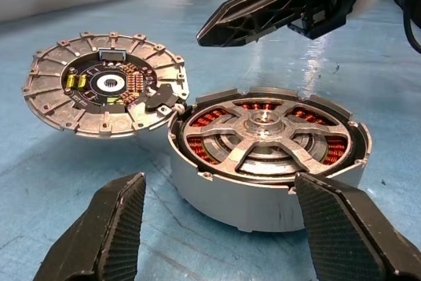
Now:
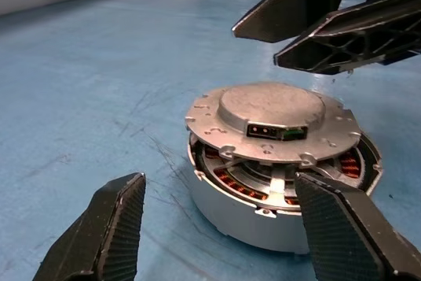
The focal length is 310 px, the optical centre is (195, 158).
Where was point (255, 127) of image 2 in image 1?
moved
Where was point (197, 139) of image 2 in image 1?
moved
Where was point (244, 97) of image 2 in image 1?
moved
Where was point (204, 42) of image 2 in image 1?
[189, 45]
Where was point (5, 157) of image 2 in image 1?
out of view
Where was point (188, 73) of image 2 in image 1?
hidden
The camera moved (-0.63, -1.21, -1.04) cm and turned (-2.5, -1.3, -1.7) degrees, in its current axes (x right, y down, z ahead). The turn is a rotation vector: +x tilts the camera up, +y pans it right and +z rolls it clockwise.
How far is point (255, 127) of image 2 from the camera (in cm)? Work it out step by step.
In image 1: it moved, so can't triangulate
Depth by eye ≈ 14.7 cm
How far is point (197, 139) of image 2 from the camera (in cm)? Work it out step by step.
In image 1: it moved, so can't triangulate
Depth by eye ≈ 16.0 cm
